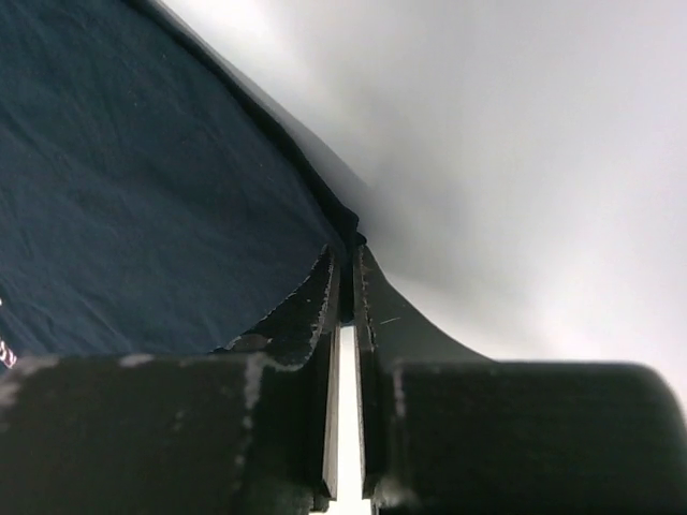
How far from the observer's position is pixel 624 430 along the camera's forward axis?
3.2 cm

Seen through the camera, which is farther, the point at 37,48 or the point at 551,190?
the point at 37,48

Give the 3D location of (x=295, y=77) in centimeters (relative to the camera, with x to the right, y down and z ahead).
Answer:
(-1.5, -5.3, 12.1)

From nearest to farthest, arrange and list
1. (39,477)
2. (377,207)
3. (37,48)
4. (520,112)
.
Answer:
(39,477)
(520,112)
(377,207)
(37,48)

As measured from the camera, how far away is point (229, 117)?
0.152 m

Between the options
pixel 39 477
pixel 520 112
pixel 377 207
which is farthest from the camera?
pixel 377 207

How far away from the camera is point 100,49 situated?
0.553 ft

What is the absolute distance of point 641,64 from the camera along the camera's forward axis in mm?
88

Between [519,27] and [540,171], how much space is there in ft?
0.110

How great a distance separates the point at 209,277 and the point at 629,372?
18.3 cm

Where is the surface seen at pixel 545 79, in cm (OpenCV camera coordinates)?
(4.6, -4.2, 9.6)

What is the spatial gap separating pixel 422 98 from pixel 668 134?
56mm

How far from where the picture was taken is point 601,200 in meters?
0.102

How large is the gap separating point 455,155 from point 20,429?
4.13 inches

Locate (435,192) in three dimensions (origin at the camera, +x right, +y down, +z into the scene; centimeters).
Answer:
(2.5, -1.9, 11.9)

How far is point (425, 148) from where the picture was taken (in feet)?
0.376

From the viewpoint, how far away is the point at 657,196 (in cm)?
9.7

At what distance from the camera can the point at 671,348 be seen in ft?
0.364

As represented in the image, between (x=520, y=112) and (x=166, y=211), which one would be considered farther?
(x=166, y=211)

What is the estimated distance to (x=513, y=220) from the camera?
113 mm

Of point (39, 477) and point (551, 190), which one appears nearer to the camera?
point (39, 477)

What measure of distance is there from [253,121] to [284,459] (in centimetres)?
12.5

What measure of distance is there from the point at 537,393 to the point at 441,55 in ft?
0.304
